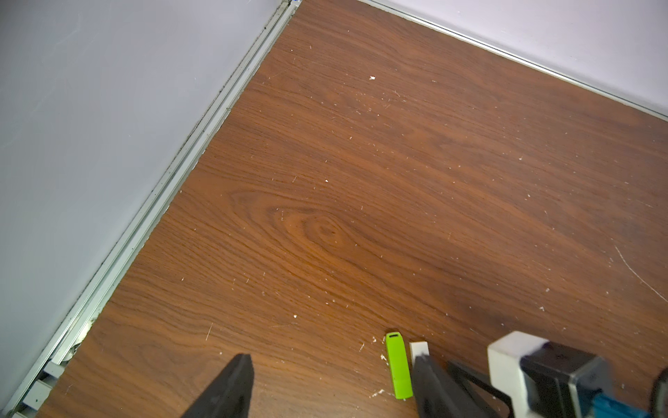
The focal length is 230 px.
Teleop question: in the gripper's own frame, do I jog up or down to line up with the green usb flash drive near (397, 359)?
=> Down
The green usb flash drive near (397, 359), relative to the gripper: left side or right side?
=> Right
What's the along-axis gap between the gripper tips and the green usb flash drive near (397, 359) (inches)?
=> 3.7 in
